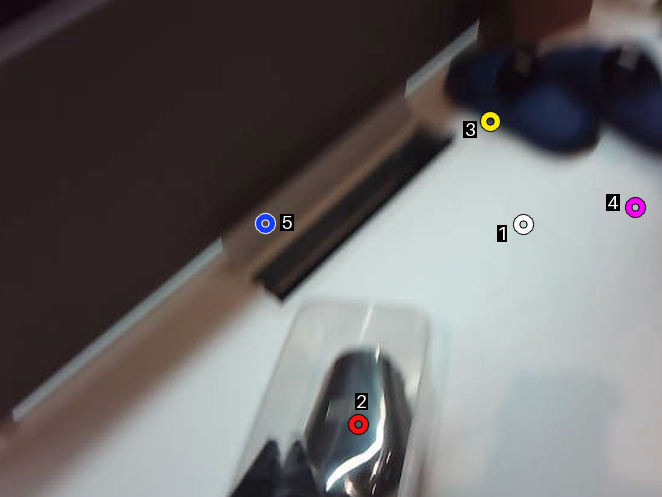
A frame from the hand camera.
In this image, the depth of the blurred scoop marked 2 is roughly 0.499 metres.
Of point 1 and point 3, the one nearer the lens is point 1.
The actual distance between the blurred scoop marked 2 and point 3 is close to 0.521 metres.
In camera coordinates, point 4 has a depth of 0.666 metres.
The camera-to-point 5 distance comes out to 0.735 metres.
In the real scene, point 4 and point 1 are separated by 0.133 metres, point to point.
